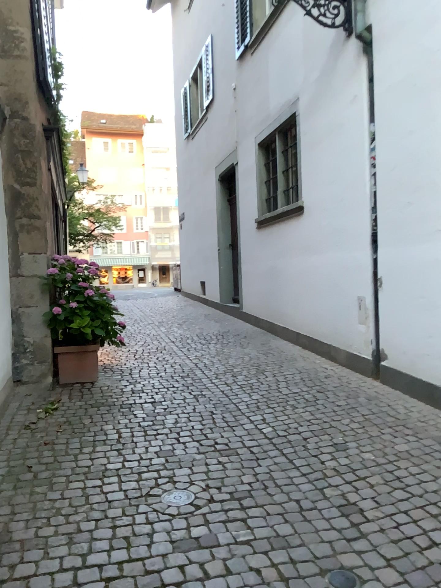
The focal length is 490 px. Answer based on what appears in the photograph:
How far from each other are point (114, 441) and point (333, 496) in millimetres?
1571

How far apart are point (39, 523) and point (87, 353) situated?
2.49 meters

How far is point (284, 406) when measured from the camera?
13.6ft

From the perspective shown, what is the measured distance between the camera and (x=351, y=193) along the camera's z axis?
15.9 feet

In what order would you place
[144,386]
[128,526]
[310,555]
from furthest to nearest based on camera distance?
[144,386], [128,526], [310,555]

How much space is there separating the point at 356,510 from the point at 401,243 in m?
2.49

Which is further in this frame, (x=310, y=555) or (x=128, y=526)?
(x=128, y=526)

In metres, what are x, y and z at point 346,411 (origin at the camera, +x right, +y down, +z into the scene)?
(1.02, 0.99, 3.92)

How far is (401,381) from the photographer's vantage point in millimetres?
4328

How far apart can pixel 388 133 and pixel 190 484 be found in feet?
10.7

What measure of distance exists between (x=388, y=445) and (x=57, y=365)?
10.5ft

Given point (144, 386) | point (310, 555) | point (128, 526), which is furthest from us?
point (144, 386)

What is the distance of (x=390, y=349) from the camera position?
4484 mm

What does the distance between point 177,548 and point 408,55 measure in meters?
3.94

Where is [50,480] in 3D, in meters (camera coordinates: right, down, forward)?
(-0.99, 1.13, 2.87)

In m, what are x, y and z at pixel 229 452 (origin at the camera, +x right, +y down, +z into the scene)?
(0.07, 1.11, 3.28)

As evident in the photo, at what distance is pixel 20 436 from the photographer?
11.6 feet

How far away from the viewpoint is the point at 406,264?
4258 millimetres

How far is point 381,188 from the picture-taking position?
436 cm

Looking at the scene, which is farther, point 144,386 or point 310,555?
point 144,386

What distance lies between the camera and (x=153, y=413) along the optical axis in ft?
13.2

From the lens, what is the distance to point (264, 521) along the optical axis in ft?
7.99
